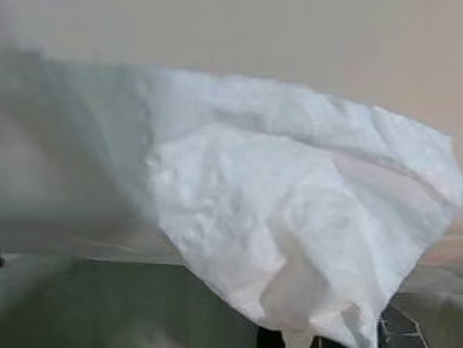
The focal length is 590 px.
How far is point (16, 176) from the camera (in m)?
0.252
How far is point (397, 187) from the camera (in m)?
0.093
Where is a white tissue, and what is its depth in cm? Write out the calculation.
Pixel: (297, 196)
Opposite edges: (198, 275), (255, 79)
Size in pixels = sqrt((255 - 198)**2 + (275 - 79)**2) = 204 px
Actual size ~ 2.9 cm
Distance from the camera = focal length * actual size / size in pixels = 590 * 2.9 / 204 = 8.4 cm
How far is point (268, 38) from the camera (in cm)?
25.0
